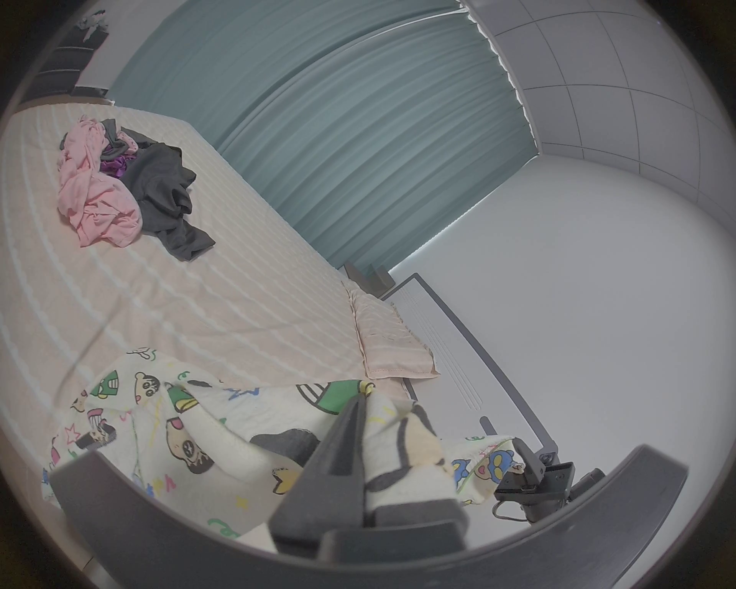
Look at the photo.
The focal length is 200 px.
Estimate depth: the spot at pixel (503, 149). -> 55.9in
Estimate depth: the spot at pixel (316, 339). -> 25.2in
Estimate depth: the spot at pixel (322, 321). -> 29.8in
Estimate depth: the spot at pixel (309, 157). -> 48.8in
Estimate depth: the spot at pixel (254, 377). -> 13.8in
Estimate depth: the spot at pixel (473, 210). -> 66.1in
